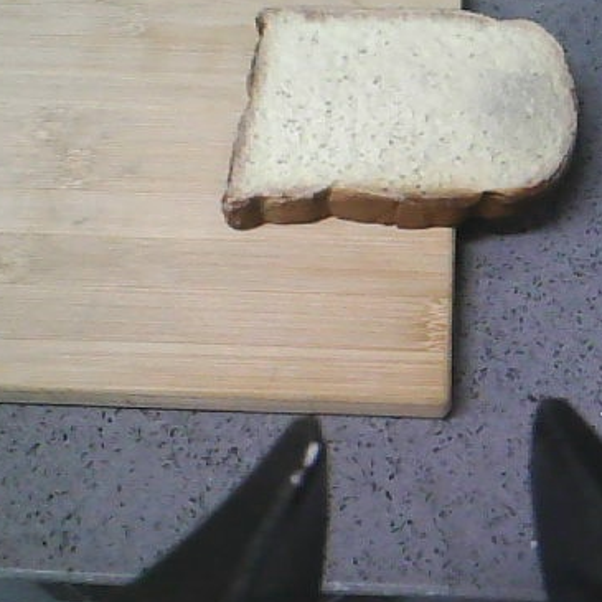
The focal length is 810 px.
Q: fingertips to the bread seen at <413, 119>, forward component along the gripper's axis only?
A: 23.2 centimetres
